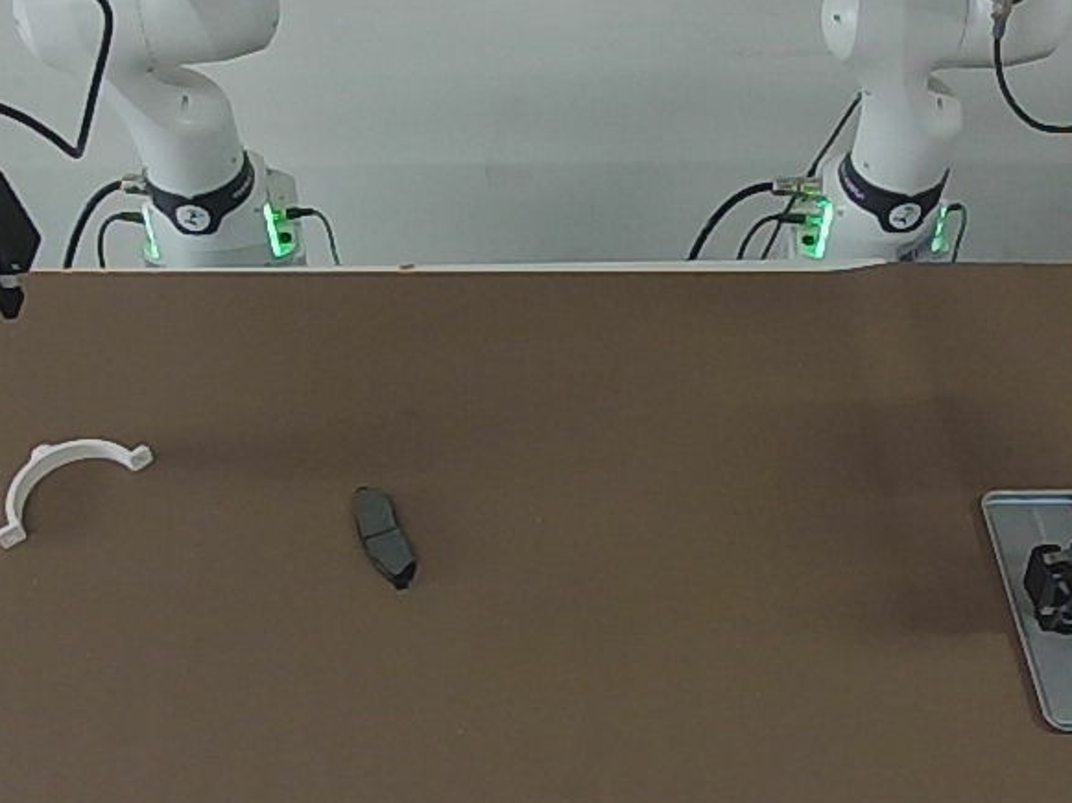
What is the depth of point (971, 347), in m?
1.183
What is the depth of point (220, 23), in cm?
110.5
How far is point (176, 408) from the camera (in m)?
1.125
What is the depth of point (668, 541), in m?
1.042
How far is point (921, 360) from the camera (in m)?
1.169
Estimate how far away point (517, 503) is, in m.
1.067
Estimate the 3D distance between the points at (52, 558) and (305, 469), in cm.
23.7
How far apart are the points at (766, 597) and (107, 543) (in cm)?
59.8
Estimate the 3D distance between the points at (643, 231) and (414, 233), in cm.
41.0
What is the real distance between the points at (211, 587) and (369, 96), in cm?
104.1
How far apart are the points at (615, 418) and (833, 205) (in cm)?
44.1
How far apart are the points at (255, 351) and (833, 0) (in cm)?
68.5
